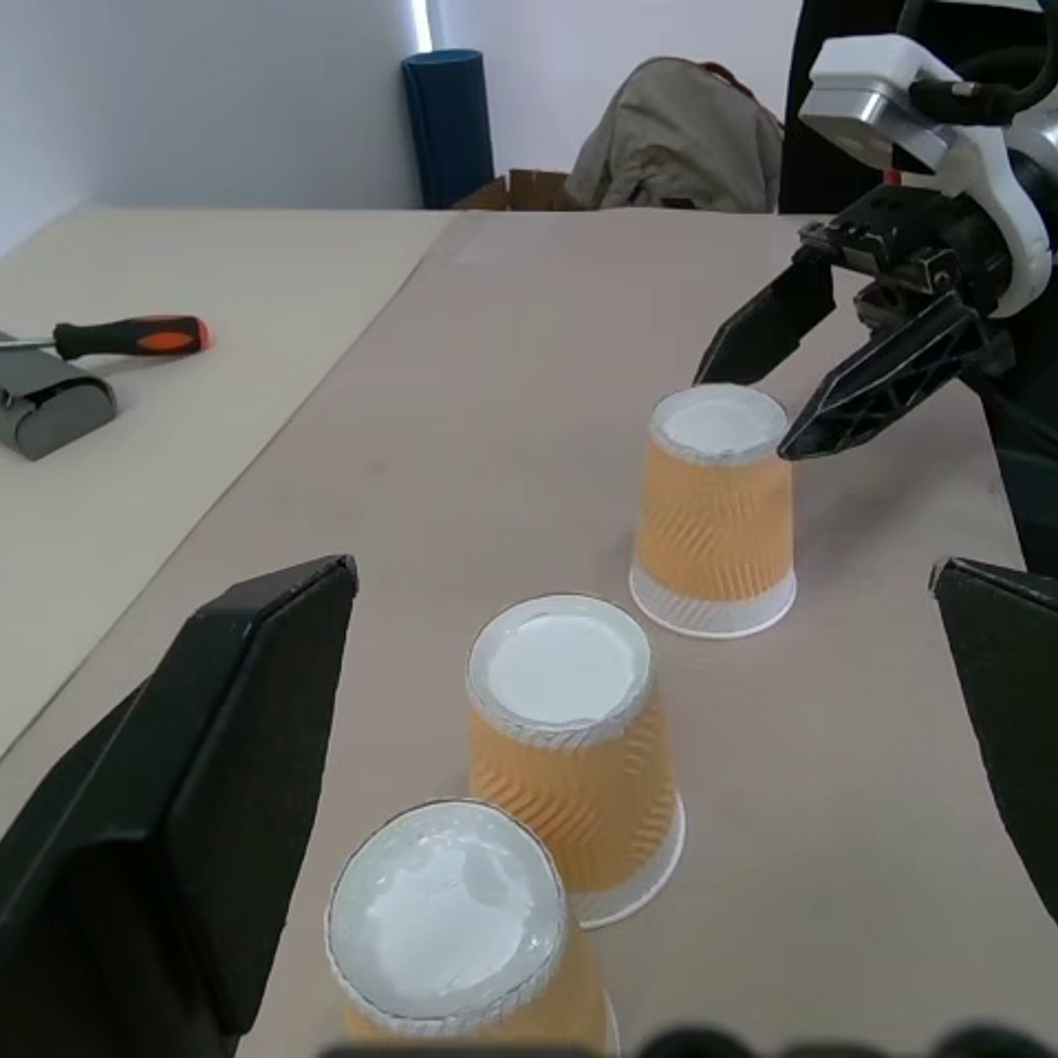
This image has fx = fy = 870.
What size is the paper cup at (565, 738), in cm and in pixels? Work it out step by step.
Physical span ≈ 10.1 cm
Endpoints: (537, 599), (602, 923)
Span in the image = √((602 - 537)² + (923 - 599)²) = 330 px
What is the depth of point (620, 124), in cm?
122.0
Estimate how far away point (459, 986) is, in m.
0.170
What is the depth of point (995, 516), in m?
0.394
